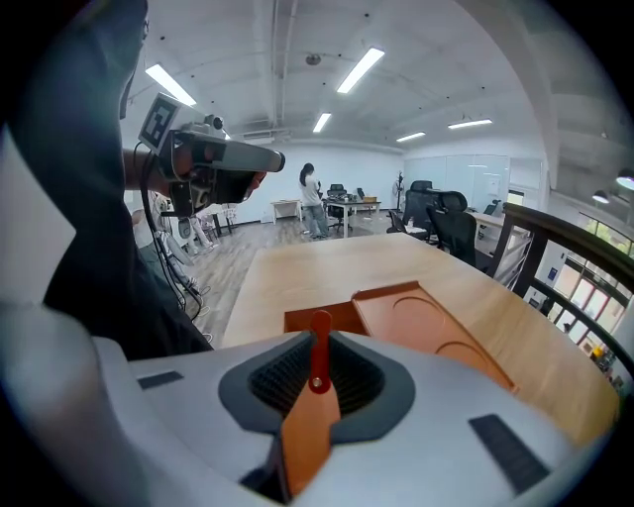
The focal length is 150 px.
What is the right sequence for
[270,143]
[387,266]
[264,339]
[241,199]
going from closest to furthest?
1. [241,199]
2. [264,339]
3. [387,266]
4. [270,143]

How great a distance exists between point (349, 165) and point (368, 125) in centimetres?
172.2

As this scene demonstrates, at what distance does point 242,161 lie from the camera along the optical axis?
0.135m

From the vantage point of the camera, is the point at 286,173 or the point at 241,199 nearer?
the point at 241,199

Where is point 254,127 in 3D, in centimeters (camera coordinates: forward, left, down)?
(365.2, 199.4, -411.9)

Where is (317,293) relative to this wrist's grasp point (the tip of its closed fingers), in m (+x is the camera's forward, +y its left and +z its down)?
(0.276, -0.008, 0.042)

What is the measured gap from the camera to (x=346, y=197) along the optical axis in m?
2.851

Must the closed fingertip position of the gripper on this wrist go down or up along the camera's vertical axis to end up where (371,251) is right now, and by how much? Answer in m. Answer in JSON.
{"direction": "up", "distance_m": 0.078}

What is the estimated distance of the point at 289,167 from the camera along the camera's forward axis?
185.02 inches

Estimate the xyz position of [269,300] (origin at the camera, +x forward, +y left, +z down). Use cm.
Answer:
(36.4, 12.0, 11.1)

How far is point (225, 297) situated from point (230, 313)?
1.023 feet

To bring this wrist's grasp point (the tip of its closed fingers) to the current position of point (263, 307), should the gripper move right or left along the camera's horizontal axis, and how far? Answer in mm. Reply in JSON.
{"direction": "left", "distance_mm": 124}

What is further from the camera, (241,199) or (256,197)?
(256,197)

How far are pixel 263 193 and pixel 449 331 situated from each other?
563.6 cm

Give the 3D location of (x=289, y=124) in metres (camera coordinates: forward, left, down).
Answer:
(3.972, 0.908, -4.422)

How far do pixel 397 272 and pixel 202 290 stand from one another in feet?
7.182

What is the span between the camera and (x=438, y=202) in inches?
34.41

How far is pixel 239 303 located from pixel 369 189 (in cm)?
620.6

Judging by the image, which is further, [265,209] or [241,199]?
[265,209]

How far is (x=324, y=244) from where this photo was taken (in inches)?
27.99

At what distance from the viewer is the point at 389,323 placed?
197 mm

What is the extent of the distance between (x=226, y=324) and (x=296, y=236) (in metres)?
2.610

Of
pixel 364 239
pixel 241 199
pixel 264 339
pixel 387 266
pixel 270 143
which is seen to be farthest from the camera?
pixel 270 143

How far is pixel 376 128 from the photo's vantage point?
439.5 cm

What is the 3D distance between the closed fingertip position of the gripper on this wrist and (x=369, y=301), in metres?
0.167

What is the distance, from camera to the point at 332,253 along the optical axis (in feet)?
1.967

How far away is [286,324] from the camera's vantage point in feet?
0.799
